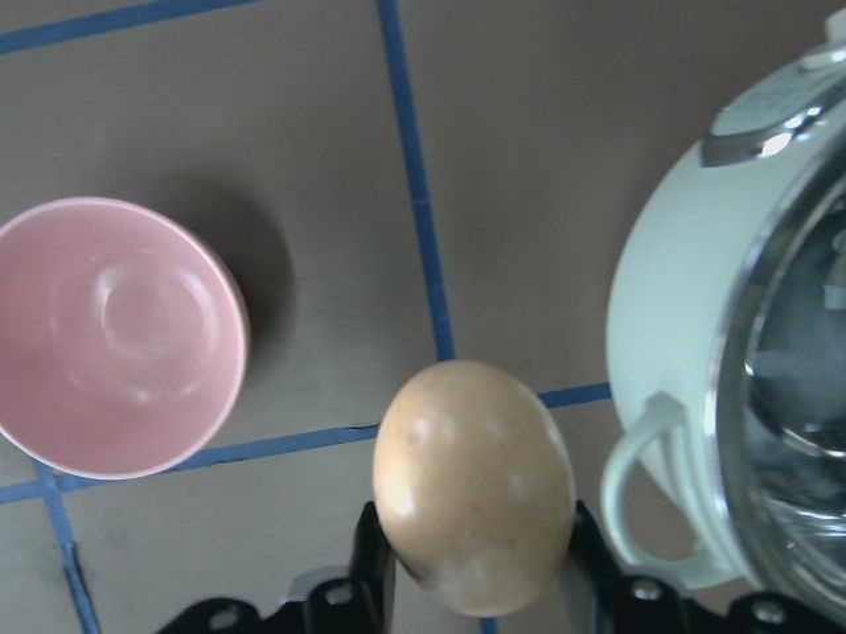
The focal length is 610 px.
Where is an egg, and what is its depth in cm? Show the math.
Pixel: (473, 494)
Opposite edges: (374, 488), (573, 488)
Apparent span = 573 - 374 = 199 px
True span ≈ 4.6 cm
Depth = focal length · true span / apparent span = 610 · 4.6 / 199 = 14.1 cm
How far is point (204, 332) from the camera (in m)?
0.33
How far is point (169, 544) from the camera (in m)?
0.36
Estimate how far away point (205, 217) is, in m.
0.32
